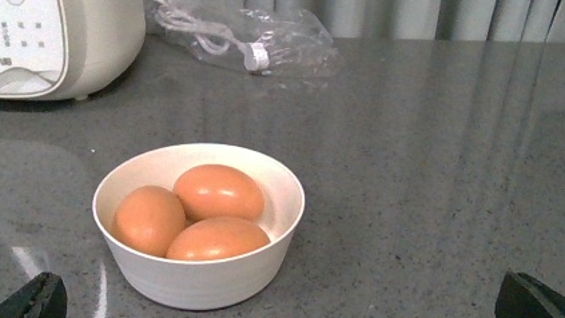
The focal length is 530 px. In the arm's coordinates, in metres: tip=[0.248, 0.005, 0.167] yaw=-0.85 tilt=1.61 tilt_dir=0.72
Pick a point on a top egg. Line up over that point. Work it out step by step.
Top egg: at (210, 189)
Going straight down, the gripper lands: below the image
Gap right in the image ≈ -0.022 m
Gap up in the image ≈ 0.203 m
Image right, in the arm's axes = (cos(yaw), sin(yaw)) = (cos(-0.85), sin(-0.85)) = (0.660, -0.751)
Image up, in the arm's axes = (-sin(yaw), cos(yaw)) = (0.751, 0.660)
Move = gap right · image right + gap up · image up = -0.022 · (0.660, -0.751) + 0.203 · (0.751, 0.660) = (0.138, 0.151) m
New position = tip + move = (0.248, 0.005) + (0.138, 0.151) = (0.386, 0.156) m
Distance to move = √(0.138² + 0.151²) = 0.205 m
Lined up before moving (within 0.02 m)? 0.205 ≥ 0.02, so no
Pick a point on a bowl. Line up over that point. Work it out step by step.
Bowl: at (171, 282)
Going straight down, the gripper lands: below the image
Gap right in the image ≈ -0.039 m
Gap up in the image ≈ 0.131 m
Image right, in the arm's axes = (cos(yaw), sin(yaw)) = (cos(-0.85), sin(-0.85)) = (0.660, -0.751)
Image up, in the arm's axes = (-sin(yaw), cos(yaw)) = (0.751, 0.660)
Move = gap right · image right + gap up · image up = -0.039 · (0.660, -0.751) + 0.131 · (0.751, 0.660) = (0.073, 0.116) m
New position = tip + move = (0.248, 0.005) + (0.073, 0.116) = (0.321, 0.121) m
Distance to move = √(0.073² + 0.116²) = 0.137 m
Lined up before moving (within 0.02 m)? 0.137 ≥ 0.02, so no
